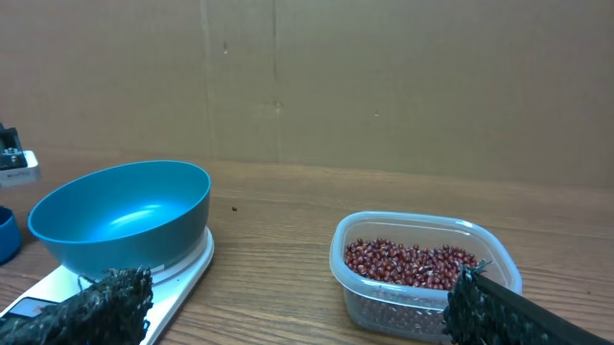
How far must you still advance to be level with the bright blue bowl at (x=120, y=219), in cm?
24.6 cm.
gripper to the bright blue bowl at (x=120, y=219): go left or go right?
Left.
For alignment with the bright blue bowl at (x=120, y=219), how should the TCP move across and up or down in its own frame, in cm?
22.7 cm to the left and 14.1 cm down.
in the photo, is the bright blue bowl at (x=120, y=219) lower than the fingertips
No.
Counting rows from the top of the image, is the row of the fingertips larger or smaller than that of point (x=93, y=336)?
Smaller.
